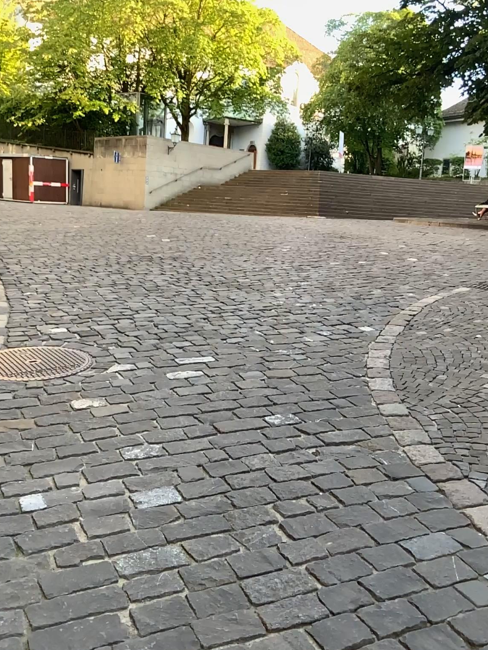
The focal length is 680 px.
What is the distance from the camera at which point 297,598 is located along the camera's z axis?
218cm

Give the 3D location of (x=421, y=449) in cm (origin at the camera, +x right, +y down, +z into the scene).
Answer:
(87, 61, 336)

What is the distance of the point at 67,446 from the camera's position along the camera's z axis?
3.18 m

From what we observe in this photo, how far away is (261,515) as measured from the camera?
267cm

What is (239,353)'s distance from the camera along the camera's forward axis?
15.8 ft

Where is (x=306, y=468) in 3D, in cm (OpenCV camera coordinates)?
(28, 65, 311)

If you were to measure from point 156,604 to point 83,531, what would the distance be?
0.49 m

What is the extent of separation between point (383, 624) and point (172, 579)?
0.67m

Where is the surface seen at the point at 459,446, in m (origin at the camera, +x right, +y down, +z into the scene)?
(1.07, 0.60, 3.38)

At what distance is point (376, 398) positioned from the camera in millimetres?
4063

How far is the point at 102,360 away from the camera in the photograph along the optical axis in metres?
4.48

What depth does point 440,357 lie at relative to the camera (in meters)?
4.83

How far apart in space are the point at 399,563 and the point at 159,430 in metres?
1.44

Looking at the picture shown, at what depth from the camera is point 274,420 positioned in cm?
365

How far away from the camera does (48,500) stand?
268cm
